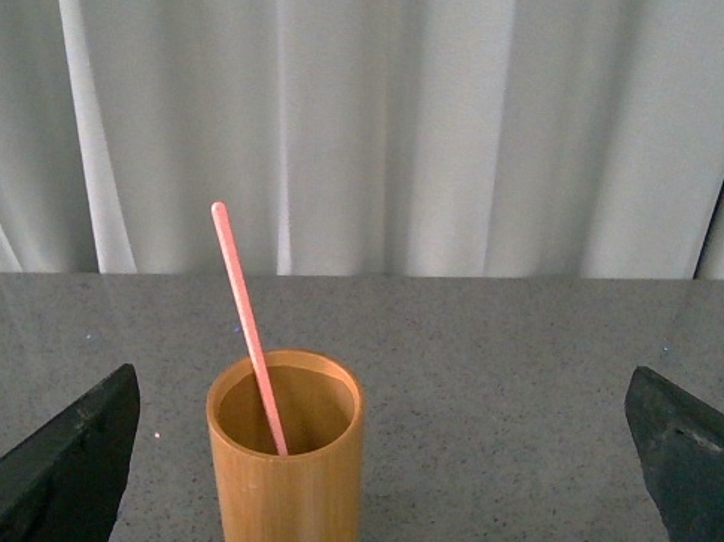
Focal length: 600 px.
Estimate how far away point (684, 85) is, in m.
0.54
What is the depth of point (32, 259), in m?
0.67
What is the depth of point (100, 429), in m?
0.08
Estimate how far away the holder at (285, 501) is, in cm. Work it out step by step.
Actual size ≈ 7.4 cm
Edge pixels: (216, 473), (359, 473)
Apparent size = 359 - 216 = 143 px
Distance from the camera = focal length * actual size / apparent size = 600 * 7.4 / 143 = 31.0 cm
